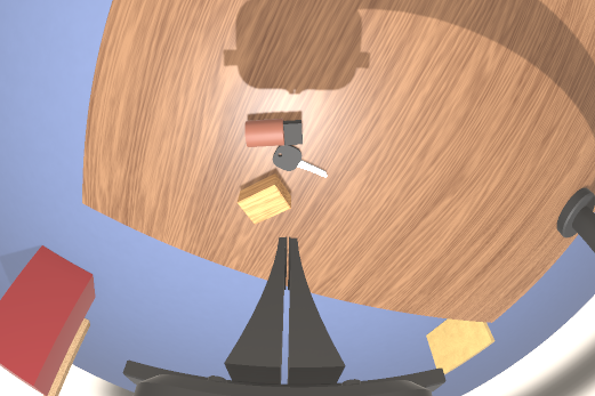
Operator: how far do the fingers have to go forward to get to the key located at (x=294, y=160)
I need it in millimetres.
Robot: 135
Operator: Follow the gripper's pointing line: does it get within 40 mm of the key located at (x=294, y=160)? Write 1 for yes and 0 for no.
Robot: 1
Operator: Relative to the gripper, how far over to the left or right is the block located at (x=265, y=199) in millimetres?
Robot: left by 22
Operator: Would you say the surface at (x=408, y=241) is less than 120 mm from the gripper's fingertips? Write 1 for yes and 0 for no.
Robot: 0
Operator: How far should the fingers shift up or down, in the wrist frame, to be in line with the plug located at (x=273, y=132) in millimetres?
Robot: up by 7
